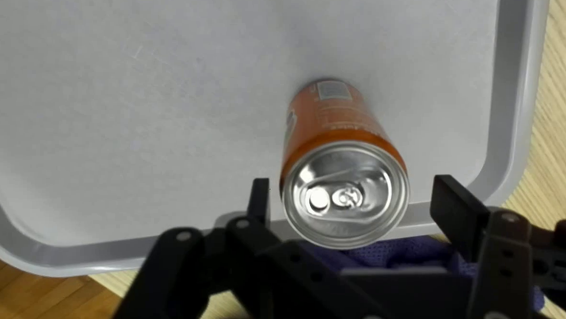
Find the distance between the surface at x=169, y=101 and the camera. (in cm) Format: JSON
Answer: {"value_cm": 24.0}
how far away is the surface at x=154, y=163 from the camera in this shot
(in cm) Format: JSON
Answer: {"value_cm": 26.2}
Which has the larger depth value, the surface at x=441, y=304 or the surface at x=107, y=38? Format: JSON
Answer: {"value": "surface at x=107, y=38"}
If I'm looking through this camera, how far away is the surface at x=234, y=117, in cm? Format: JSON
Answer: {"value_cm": 24.4}
